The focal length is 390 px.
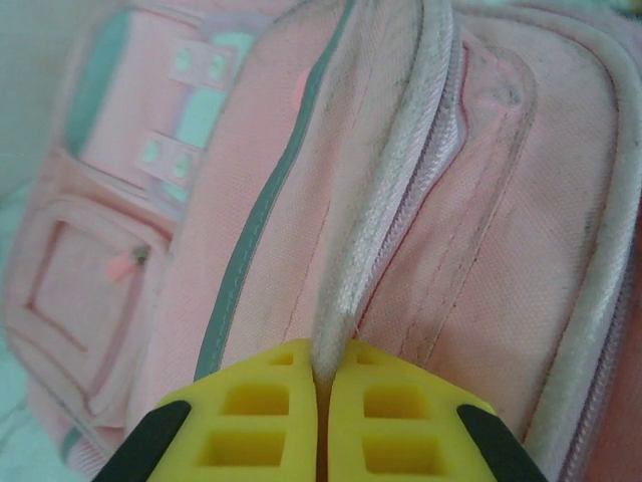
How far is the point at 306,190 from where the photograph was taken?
0.378 feet

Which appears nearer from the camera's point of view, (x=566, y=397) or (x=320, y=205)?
(x=566, y=397)

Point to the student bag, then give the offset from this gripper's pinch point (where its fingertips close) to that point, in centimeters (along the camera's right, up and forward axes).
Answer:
(501, 231), offset (4.6, 3.2, 0.6)

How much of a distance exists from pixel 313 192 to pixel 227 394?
63 mm

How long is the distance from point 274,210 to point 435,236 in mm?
48

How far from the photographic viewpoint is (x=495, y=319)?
0.312 feet

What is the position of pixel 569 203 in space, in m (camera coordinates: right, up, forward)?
(0.063, 0.009, 0.098)

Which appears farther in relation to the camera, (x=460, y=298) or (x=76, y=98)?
(x=76, y=98)

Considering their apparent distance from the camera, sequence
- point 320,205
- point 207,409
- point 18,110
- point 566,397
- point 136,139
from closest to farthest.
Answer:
point 207,409, point 566,397, point 320,205, point 136,139, point 18,110

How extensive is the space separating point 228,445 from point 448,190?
0.080 meters

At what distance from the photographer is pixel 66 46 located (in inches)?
13.12

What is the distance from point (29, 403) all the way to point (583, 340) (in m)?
0.445

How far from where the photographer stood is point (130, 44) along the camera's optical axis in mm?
288

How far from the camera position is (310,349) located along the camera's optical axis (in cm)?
8.2

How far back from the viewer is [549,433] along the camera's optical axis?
0.281ft

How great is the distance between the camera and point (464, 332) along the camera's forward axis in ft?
0.321

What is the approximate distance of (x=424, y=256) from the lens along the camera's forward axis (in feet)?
0.338

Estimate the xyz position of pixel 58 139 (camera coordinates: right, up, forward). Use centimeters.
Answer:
(-19.6, 7.5, 29.1)
